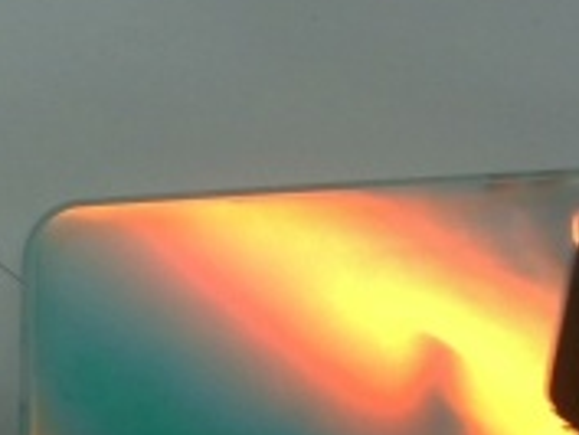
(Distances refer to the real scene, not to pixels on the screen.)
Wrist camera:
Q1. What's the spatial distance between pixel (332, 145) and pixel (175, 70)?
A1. The distance from pixel (332, 145) to pixel (175, 70) is 4.1 centimetres.

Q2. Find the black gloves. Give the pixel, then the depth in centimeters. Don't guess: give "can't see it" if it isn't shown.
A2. can't see it

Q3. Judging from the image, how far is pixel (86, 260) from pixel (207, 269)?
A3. Pixel (207, 269) lies at a distance from pixel (86, 260) of about 2.7 centimetres.

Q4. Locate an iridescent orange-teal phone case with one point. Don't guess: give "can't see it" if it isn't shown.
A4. (335, 374)

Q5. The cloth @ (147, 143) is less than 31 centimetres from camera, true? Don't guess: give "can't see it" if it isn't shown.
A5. can't see it

